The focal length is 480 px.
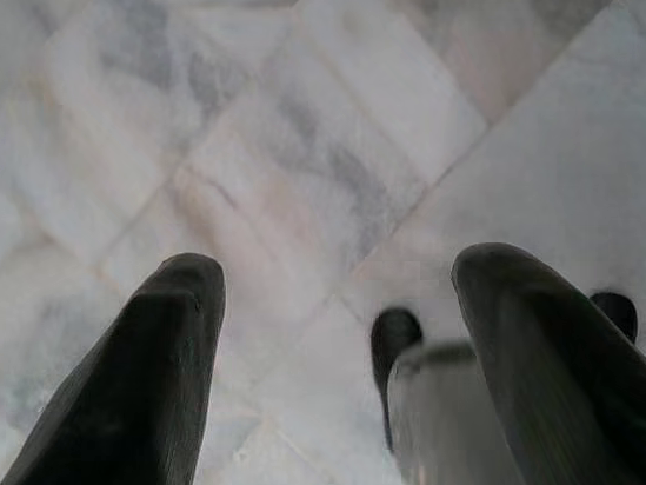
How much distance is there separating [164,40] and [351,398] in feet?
1.816

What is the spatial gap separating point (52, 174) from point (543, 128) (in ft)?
2.216

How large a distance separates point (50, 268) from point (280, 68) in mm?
428

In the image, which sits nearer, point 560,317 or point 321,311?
point 560,317

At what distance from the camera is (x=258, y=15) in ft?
2.143

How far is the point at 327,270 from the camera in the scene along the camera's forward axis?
0.643 m

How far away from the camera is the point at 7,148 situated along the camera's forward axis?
2.214 feet

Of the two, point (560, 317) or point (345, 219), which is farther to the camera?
point (345, 219)

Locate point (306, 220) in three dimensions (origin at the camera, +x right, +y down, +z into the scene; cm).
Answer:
(-2.2, -2.9, 64.6)

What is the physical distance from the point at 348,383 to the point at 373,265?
0.160 meters

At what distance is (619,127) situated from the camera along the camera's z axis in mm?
628

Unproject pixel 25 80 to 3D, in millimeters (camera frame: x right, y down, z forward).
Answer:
(-429, -233, 676)

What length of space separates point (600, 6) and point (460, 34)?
7.21 inches

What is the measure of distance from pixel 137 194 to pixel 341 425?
1.379ft

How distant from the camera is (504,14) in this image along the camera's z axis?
63.9cm

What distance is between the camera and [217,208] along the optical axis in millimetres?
653

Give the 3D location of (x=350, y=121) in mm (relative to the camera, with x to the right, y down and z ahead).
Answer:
(36, -162, 645)

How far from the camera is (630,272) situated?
2.042 feet

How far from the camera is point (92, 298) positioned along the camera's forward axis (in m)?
0.662

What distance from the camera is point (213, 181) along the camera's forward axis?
65.4cm

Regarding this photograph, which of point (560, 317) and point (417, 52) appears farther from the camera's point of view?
point (417, 52)
